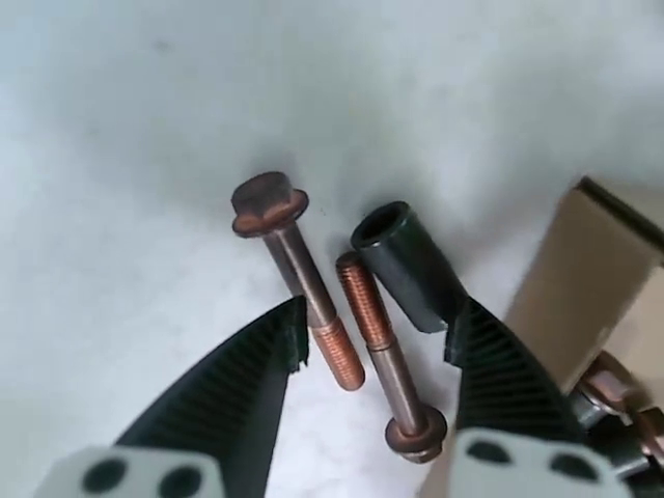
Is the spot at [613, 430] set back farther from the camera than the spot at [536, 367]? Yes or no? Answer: yes
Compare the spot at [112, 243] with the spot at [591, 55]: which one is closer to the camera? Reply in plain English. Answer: Should be the spot at [591, 55].
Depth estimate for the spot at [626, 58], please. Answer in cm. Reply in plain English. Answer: Depth: 10.8 cm.
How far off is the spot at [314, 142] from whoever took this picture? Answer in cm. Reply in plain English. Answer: It's roughly 12.1 cm from the lens.
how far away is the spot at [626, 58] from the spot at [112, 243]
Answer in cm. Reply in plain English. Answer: About 14.1 cm apart.
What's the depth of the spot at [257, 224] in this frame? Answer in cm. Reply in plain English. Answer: It's 11.7 cm away.
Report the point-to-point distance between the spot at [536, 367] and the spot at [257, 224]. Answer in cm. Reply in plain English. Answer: I get 7.2 cm.
